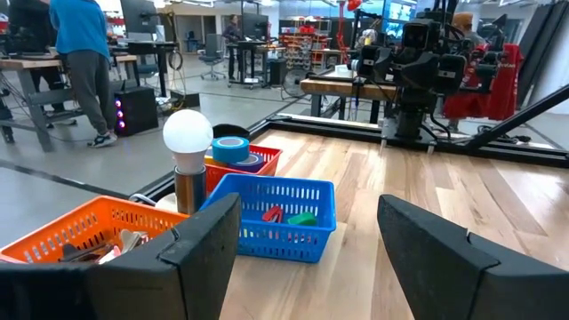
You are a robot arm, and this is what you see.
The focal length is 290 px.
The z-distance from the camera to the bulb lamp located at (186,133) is 33.5 cm.
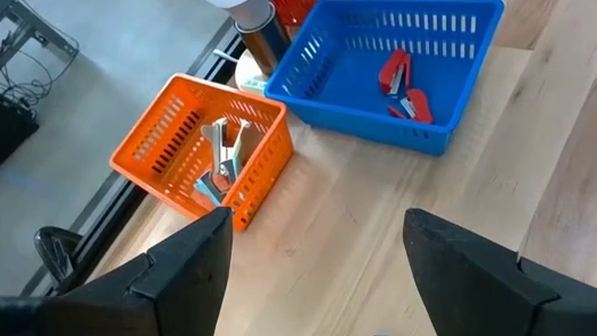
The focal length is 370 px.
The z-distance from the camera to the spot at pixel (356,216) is 28.4 cm.
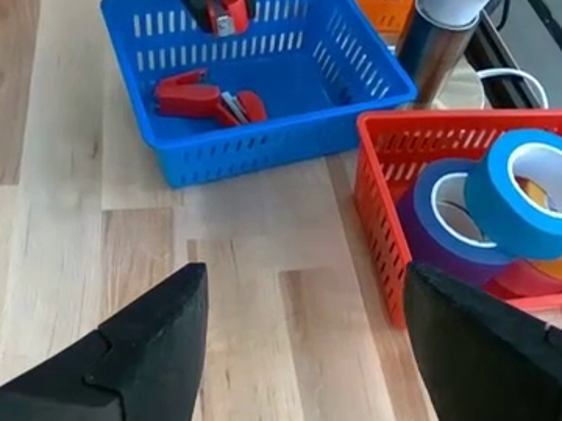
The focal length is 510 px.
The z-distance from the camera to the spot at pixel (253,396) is 23.7 cm.
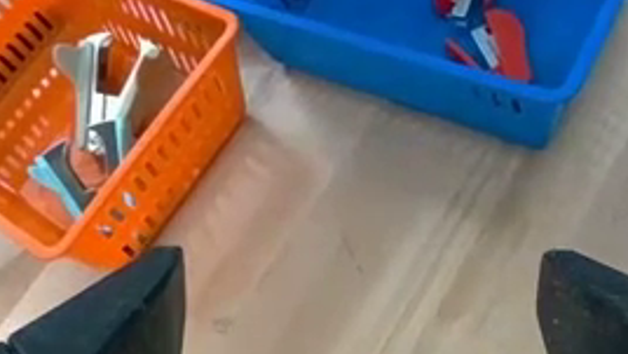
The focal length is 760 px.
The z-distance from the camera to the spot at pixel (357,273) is 28.4 cm.
